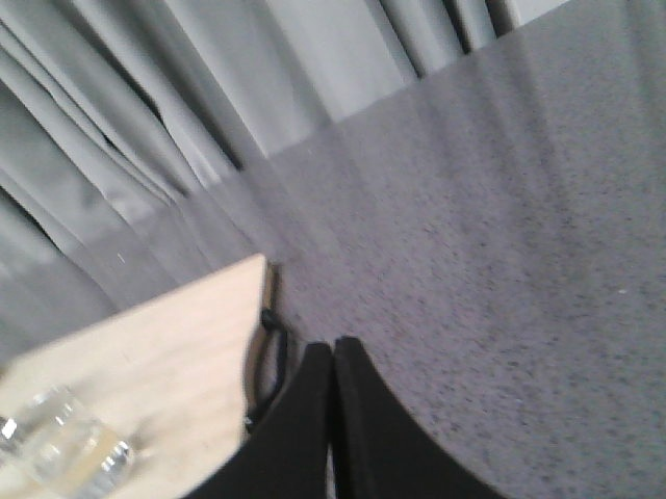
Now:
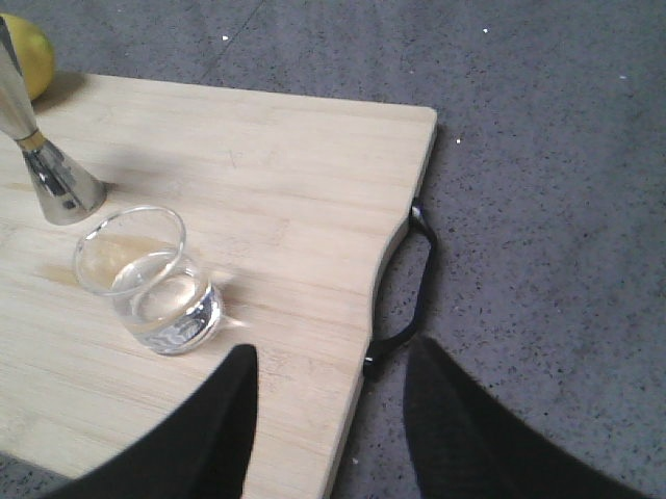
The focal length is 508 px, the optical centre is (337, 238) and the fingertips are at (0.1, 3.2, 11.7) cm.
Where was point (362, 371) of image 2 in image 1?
[245, 427]
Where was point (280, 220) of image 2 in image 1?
[168, 374]
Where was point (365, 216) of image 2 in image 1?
[228, 337]
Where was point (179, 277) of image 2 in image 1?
[86, 443]
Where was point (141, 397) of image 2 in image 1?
out of view
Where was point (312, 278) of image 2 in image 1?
[197, 394]
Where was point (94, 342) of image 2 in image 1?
out of view
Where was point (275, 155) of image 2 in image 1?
[158, 338]
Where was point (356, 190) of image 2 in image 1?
[220, 326]
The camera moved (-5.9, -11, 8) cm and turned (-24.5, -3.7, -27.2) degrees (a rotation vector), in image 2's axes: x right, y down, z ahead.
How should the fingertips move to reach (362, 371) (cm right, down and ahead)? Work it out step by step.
Match in image 1: (245, 427)
Lens distortion: small
With the camera's turn undone = (245, 427) rotated by (24.5, 3.7, 27.2) degrees = (259, 157)
Disparity in y = 157 - 371 = -214 px
Pixels from centre = 157 - 238 = -81 px
Depth = (focal length * move down - pixels from centre * move ahead) / disparity = (508 * (-11) - (-81) * 8) / (-214) = (-5588 - (-648)) / (-214) = -4940 / (-214) = 23.1 cm
Right of the camera = (x - centre x) * depth / focal length = (362 - 337) * 23.1 / 508 = 1.1 cm
Down from the camera = (y - centre y) * depth / focal length = (371 - 238) * 23.1 / 508 = 6.0 cm
From the fingertips = (right, down, depth) - fingertips = (1.1, 6.0, 23.1) - (0.1, 3.2, 11.7) = (1.0, 2.8, 11.4) cm
Between the fingers? no
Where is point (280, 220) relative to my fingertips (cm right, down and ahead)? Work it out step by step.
Match in image 1: (168, 374)
Lens distortion: small
With the camera's turn undone = (168, 374) rotated by (24.5, 3.7, 27.2) degrees = (210, 76)
Disparity in y = 76 - 220 = -144 px
Pixels from centre = 76 - 238 = -162 px
Depth = (focal length * move down - pixels from centre * move ahead) / disparity = (508 * (-11) - (-162) * 8) / (-144) = (-5588 - (-1296)) / (-144) = -4292 / (-144) = 29.8 cm
Right of the camera = (x - centre x) * depth / focal length = (280 - 337) * 29.8 / 508 = -3.3 cm
Down from the camera = (y - centre y) * depth / focal length = (220 - 238) * 29.8 / 508 = -1.1 cm
From the fingertips = (right, down, depth) - fingertips = (-3.3, -1.1, 29.8) - (0.1, 3.2, 11.7) = (-3.4, -4.3, 18.1) cm
Between the fingers? no
